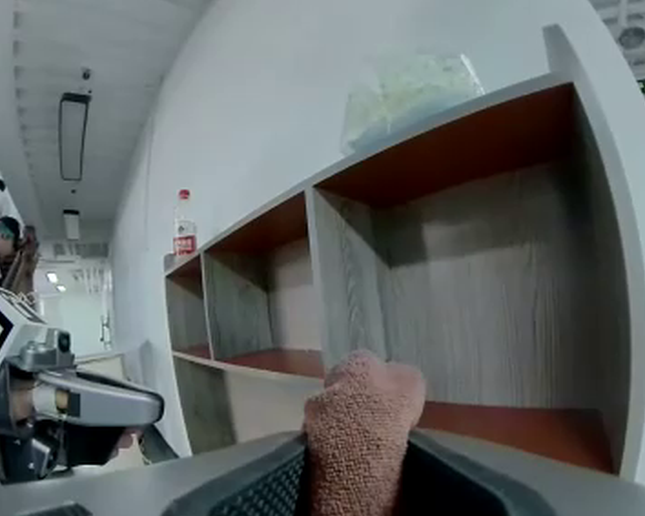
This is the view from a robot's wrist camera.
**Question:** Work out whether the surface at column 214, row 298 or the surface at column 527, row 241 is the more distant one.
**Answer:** the surface at column 214, row 298

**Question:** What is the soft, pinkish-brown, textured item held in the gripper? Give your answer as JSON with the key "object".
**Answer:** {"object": "cloth"}

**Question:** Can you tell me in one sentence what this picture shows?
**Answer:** A gripper holds a pinkish-brown cloth in front of a mostly empty wall shelf unit, with a bottle and a clear plastic bag on top and part of a robotic arm at the left.

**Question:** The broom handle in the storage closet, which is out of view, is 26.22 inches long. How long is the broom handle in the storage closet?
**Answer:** 26.22 inches

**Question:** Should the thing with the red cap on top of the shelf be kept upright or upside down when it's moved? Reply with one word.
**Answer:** Upright

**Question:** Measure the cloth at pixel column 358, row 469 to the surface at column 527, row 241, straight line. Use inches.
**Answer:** 11.3 inches

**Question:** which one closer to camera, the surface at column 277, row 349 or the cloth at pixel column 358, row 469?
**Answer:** the cloth at pixel column 358, row 469

